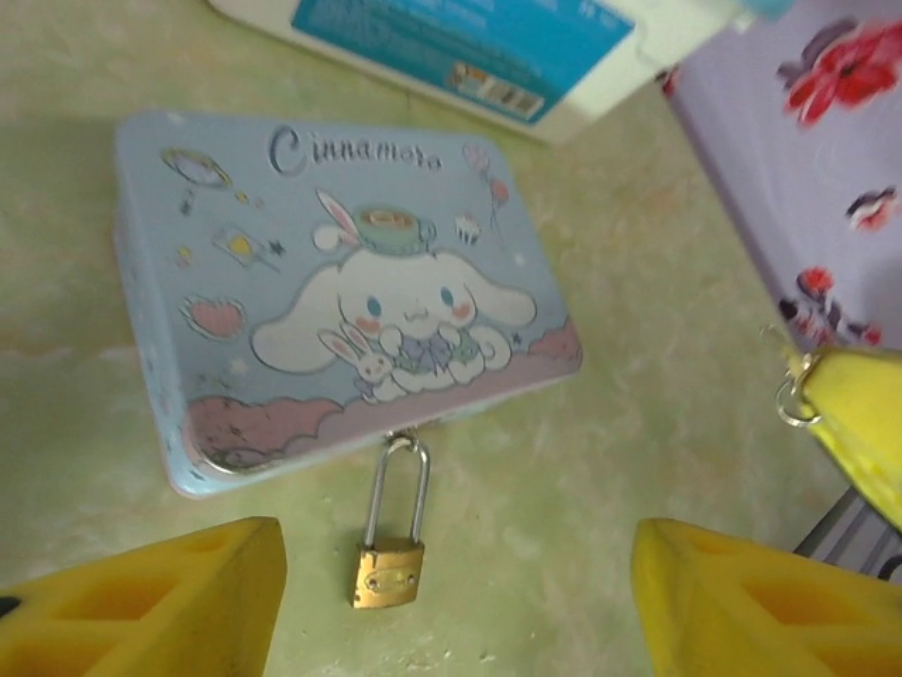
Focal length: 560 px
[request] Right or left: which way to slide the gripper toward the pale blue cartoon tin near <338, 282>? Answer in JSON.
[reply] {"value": "left"}
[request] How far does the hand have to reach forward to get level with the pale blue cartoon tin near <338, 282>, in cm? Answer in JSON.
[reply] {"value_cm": 11.9}
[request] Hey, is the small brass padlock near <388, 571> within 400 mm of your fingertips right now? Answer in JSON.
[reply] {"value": true}
